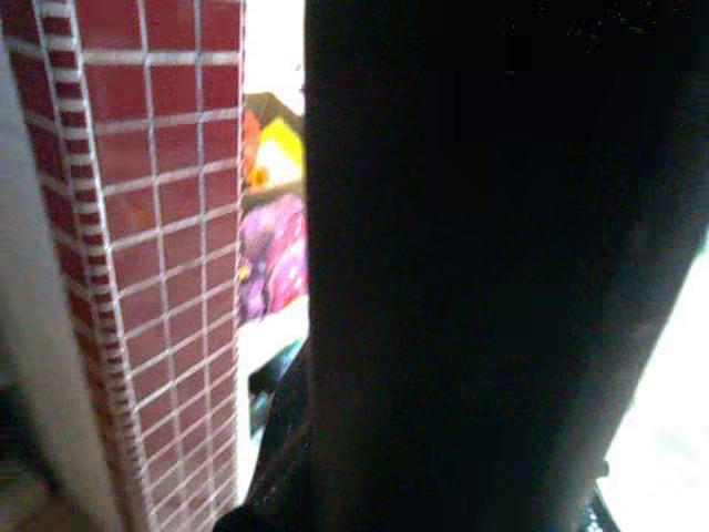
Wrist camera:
[request] What distance separates the dark handle seen at (476, 277) from the camera in inches?
[reply] 2.2 inches.
[request] farther from camera: the spot at pixel (72, 277) or the spot at pixel (476, 126)?
[reply] The spot at pixel (72, 277).
[request] Is the spot at pixel (566, 462) in excess of 1 inch from the lens? True or false?
[reply] True.
[request] What's the z-distance of the spot at pixel (497, 422) from the camera in inches?
[reply] 2.4 inches.
